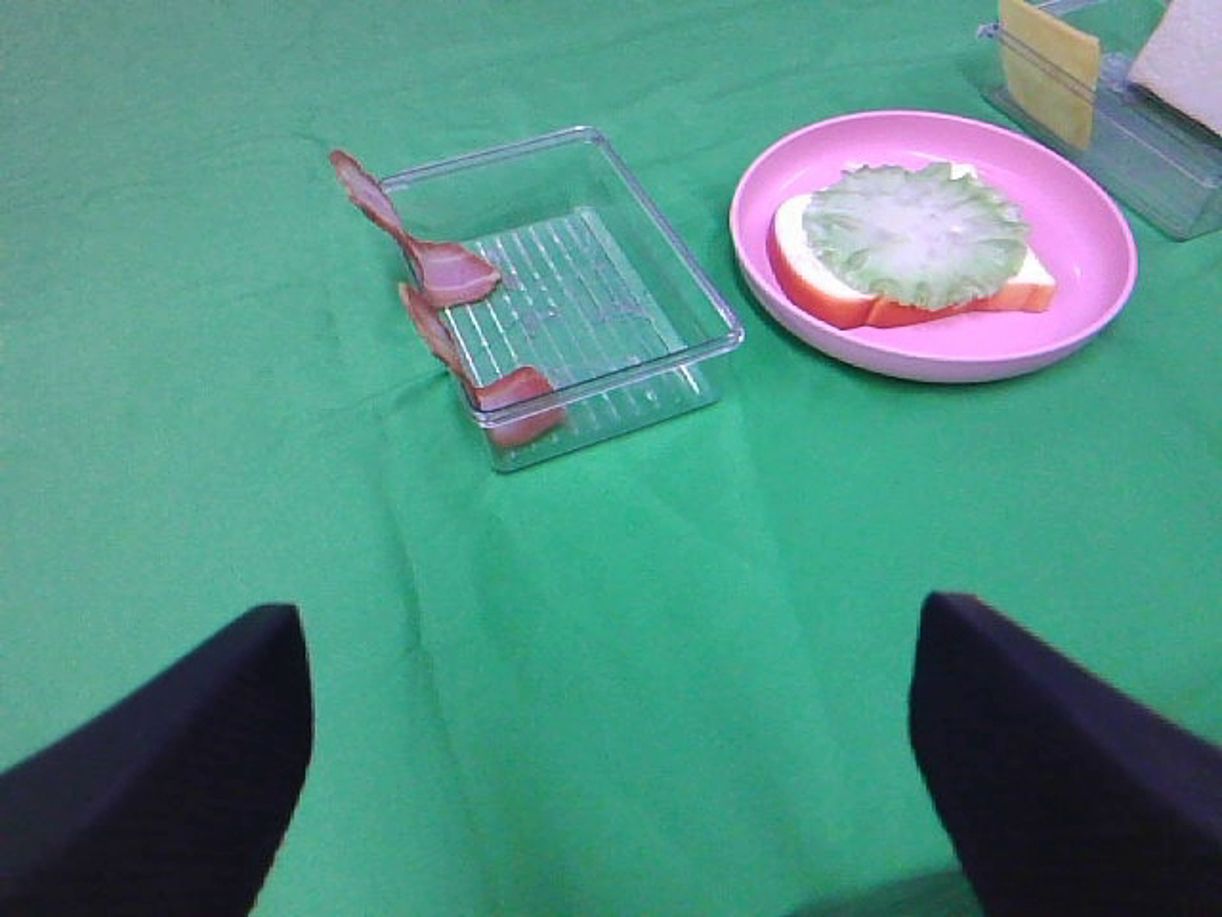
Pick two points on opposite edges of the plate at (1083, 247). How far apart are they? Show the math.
True span ≈ 20.8 cm
Edge pixels: (731, 207), (1132, 287)
Span in pixels = √((1132 - 731)² + (287 - 207)²) = 409 px
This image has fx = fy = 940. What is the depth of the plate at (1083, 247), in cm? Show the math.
Distance from the camera = focal length × true span / span in pixels = 940 × 20.8 / 409 = 47.8 cm
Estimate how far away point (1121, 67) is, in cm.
66.4
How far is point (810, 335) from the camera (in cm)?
47.6
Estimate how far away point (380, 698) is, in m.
0.374
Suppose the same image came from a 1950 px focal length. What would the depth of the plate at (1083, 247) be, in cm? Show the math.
Distance from the camera = focal length × true span / span in pixels = 1950 × 20.8 / 409 = 99.2 cm
